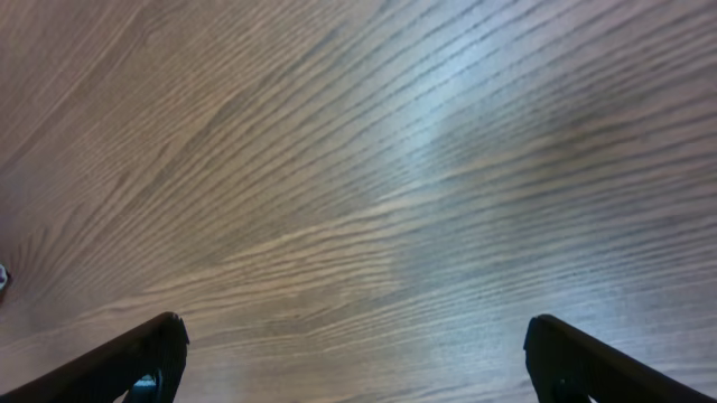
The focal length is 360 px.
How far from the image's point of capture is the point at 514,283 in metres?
0.248

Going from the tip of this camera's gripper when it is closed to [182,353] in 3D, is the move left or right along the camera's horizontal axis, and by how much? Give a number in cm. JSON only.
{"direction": "left", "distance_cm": 4.5}

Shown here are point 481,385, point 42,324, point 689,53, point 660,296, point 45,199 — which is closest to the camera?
point 689,53

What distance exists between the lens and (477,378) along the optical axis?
0.921ft

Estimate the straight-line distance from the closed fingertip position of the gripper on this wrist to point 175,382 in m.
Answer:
0.047

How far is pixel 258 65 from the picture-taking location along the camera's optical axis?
27.4 centimetres

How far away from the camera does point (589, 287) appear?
0.230 meters

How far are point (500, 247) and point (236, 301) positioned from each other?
0.252m

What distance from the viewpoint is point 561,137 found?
212 mm

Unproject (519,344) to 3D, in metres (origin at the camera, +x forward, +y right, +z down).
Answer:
(0.260, 0.118, 0.104)

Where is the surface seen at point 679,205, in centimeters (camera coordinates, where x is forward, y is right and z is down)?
(20.0, 18.1, 0.3)

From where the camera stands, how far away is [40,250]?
1.548 ft

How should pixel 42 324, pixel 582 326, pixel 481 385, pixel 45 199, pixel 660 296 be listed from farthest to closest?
pixel 42 324
pixel 45 199
pixel 481 385
pixel 582 326
pixel 660 296

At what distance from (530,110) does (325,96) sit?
135 millimetres

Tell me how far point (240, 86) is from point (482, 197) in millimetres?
201

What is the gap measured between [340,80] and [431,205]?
109mm

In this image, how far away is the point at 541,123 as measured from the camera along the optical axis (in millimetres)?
214

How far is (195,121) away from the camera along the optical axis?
0.313 m

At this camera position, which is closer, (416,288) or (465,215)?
(465,215)

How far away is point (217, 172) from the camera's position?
32.0cm

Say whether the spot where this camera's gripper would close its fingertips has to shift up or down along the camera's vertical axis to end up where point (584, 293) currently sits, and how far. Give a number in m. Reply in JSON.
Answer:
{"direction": "down", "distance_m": 0.026}

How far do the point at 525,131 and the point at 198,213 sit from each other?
28.5 centimetres

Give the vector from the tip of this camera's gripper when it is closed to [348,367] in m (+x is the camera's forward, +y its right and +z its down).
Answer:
(0.232, -0.006, 0.117)

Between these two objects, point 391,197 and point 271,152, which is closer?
point 391,197

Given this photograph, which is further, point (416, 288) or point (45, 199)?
point (45, 199)

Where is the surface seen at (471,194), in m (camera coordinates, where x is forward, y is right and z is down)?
(0.242, 0.077, -0.004)

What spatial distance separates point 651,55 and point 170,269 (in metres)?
0.426
